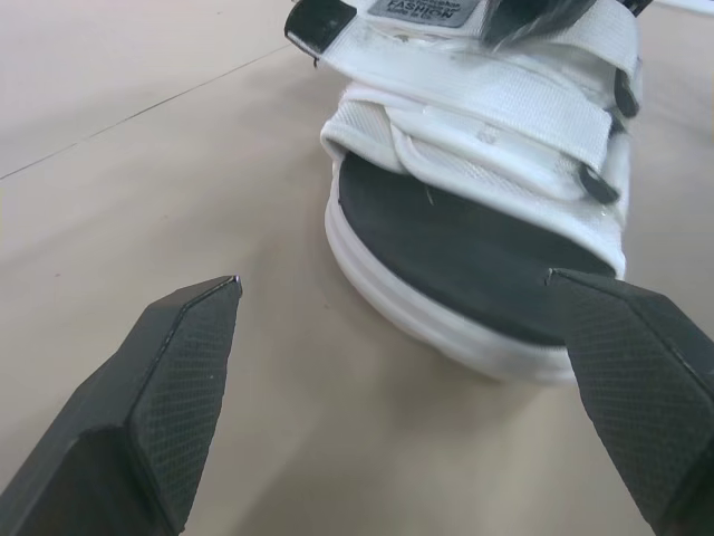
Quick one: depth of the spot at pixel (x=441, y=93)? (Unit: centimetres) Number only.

13.5

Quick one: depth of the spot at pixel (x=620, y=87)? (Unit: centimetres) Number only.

13.7

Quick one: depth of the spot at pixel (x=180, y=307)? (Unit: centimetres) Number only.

7.4

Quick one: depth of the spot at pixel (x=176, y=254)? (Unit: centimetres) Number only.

15.2

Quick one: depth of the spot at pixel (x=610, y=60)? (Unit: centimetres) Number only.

13.0

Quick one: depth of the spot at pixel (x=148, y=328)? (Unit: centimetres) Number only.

7.0

